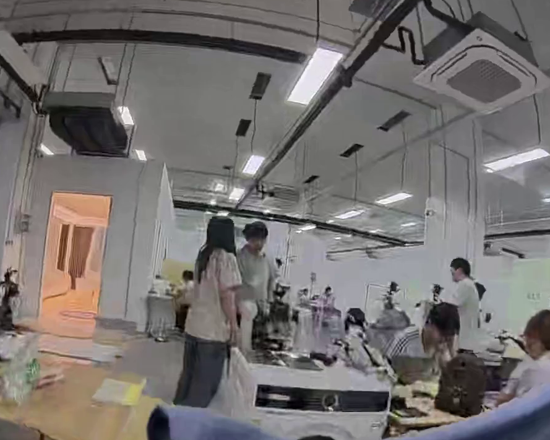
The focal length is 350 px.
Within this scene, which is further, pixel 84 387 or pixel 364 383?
pixel 364 383

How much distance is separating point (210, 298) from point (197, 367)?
1.558 feet

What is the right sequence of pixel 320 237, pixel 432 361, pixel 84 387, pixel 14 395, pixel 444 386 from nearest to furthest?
pixel 14 395, pixel 84 387, pixel 444 386, pixel 432 361, pixel 320 237

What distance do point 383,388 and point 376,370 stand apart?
24.5cm

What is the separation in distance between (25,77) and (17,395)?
4273 millimetres

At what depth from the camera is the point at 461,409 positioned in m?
1.31

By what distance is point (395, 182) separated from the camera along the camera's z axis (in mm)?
7917

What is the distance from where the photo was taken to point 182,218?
7.60 metres

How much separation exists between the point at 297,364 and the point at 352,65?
3.44 meters

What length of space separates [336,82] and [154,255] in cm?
402.1

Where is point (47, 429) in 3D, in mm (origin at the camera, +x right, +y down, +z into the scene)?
(-579, 539, 664)

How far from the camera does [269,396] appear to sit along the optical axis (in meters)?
1.14

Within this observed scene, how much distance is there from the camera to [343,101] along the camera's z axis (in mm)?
7356

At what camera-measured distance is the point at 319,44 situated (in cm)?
325.6

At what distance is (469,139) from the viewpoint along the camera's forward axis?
22.143 ft

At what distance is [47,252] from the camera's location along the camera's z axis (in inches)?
203.50

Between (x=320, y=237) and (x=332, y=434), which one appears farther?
(x=320, y=237)

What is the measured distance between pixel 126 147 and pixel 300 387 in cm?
557.8

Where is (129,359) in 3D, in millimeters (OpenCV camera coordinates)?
(-1787, 1723, 3877)

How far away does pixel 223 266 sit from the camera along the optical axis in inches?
88.89

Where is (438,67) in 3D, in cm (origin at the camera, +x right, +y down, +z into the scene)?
(155.5, -144.0, 297.3)

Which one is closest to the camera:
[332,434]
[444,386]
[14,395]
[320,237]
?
[14,395]

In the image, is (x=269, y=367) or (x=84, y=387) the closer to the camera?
(x=84, y=387)
